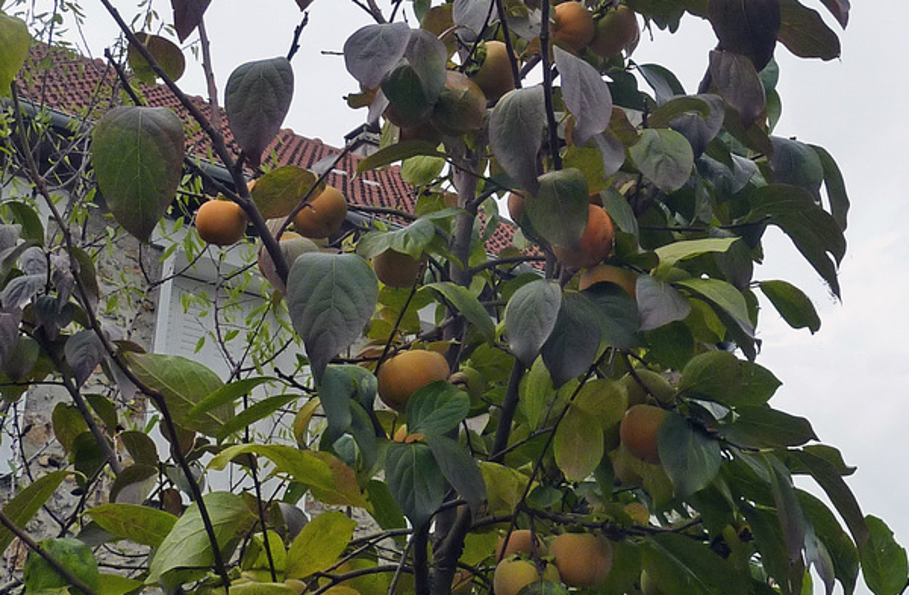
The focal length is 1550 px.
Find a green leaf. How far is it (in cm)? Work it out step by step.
Position in the image: (303, 471)
Endpoints: (224, 448), (368, 504)
Size in the image = sqrt((368 - 224)^2 + (504 - 448)^2) = 155 px
Actual size ≈ 13.4 cm
Distance = focal length * actual size / size in the image = 1550 * 13.4 / 155 = 134.0 cm
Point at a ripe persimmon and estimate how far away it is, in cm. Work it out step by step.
Position in the image: (409, 376)
Endpoints: (379, 394), (444, 356)
Size in the image = sqrt((444 - 379)^2 + (394 - 356)^2) = 75 px
Actual size ≈ 7.5 cm
Distance = focal length * actual size / size in the image = 1550 * 7.5 / 75 = 155.0 cm
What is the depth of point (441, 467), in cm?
137.5
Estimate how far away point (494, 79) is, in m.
1.620
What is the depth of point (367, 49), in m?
1.389
